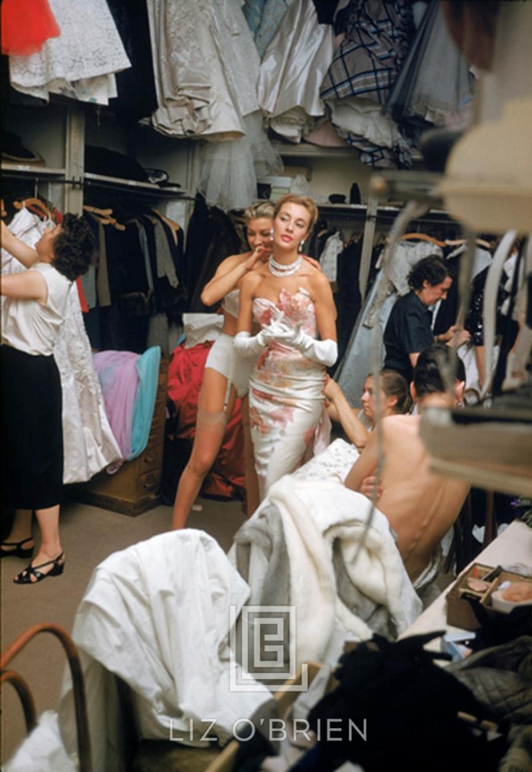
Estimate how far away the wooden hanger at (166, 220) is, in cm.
302.3
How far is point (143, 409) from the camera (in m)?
2.115
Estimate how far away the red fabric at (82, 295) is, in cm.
234.1
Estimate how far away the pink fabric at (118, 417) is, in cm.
213.9
